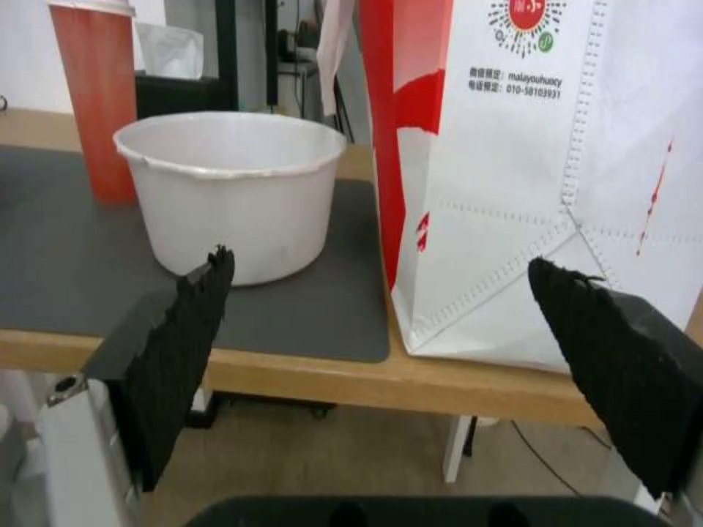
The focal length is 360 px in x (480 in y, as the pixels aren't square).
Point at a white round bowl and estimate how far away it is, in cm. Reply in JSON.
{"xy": [233, 191], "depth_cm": 29.1}
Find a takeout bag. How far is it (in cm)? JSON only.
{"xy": [527, 175], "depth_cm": 24.0}
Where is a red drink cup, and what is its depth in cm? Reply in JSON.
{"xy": [96, 102], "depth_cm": 42.0}
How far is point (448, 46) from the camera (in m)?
0.233
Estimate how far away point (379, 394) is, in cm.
28.3
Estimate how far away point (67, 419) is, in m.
0.063
